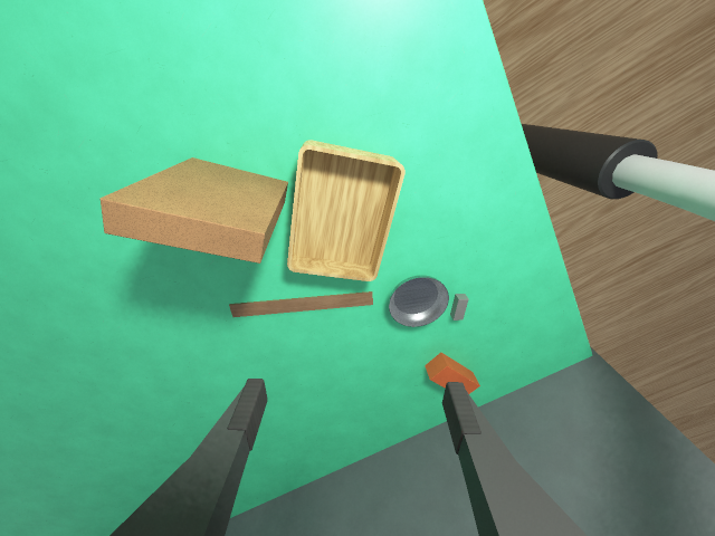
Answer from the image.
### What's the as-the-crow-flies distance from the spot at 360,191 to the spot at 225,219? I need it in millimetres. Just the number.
229

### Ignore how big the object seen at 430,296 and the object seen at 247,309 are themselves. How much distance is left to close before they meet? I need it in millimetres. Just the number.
31

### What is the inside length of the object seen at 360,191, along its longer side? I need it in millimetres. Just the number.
175

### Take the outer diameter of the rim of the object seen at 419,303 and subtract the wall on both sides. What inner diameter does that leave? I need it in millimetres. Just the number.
108

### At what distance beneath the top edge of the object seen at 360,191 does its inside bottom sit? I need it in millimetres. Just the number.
46

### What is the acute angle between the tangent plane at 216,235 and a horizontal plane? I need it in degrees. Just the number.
0

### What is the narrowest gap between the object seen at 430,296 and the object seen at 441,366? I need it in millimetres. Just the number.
116

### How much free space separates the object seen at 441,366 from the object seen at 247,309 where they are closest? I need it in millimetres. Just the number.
205

